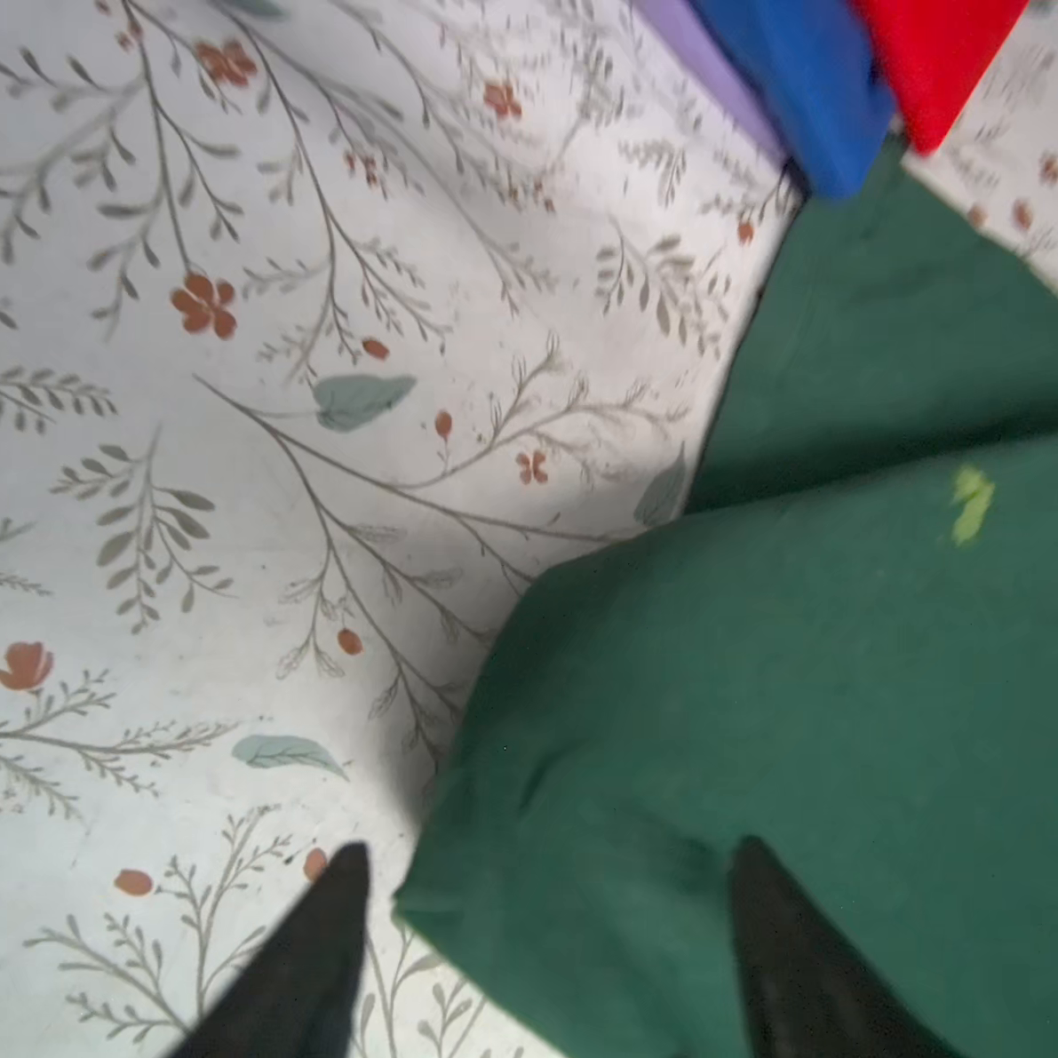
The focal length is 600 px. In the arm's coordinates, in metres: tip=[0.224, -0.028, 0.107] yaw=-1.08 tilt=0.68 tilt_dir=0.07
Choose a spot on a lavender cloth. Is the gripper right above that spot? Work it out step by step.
Lavender cloth: pixel (716, 75)
Where the gripper would land: (442, 757)
Gap right in the image ~ 0.103 m
Gap up in the image ~ 0.243 m
Image right, in the arm's axes = (cos(yaw), sin(yaw)) = (cos(-1.08), sin(-1.08)) = (0.471, -0.882)
Image up, in the arm's axes = (-sin(yaw), cos(yaw)) = (0.882, 0.471)
Move = gap right * image right + gap up * image up = 0.103 * (0.471, -0.882) + 0.243 * (0.882, 0.471) = (0.263, 0.024) m
Goal = tip + move = (0.224, -0.028) + (0.263, 0.024) = (0.487, -0.004) m
Length of the move = sqrt(0.263**2 + 0.024**2) = 0.264 m
Lined up (within 0.02 m)? 0.264 >= 0.02, so no
